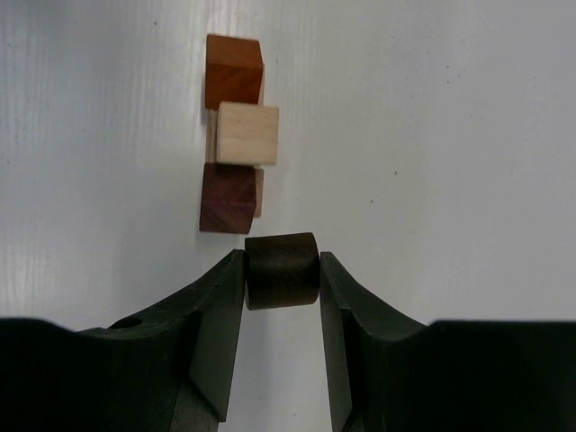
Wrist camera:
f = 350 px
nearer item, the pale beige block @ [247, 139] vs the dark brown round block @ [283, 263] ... The dark brown round block
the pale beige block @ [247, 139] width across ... 30 millimeters
